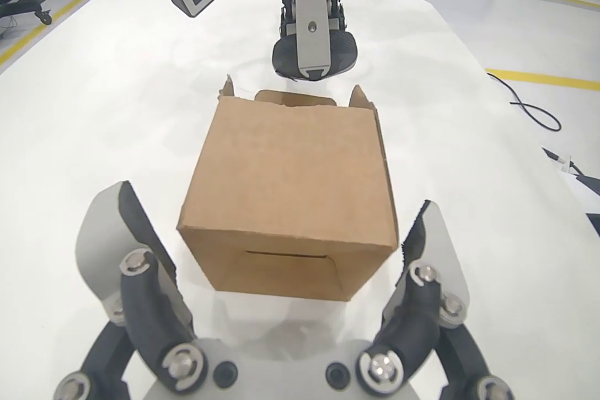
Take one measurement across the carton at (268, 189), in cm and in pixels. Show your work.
Physical span ≈ 8.0 cm
Opposite edges: (190, 184), (393, 198)
Apparent span = √((393 − 190)² + (198 − 184)²) = 203 px
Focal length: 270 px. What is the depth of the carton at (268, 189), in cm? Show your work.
Distance from the camera = focal length × physical span ÷ apparent span = 270 × 8.0 ÷ 203 = 10.6 cm
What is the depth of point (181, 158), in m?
0.219
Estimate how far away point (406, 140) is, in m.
0.242
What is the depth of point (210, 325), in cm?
14.5
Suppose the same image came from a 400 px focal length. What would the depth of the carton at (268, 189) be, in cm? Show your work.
Distance from the camera = focal length × physical span ÷ apparent span = 400 × 8.0 ÷ 203 = 15.8 cm
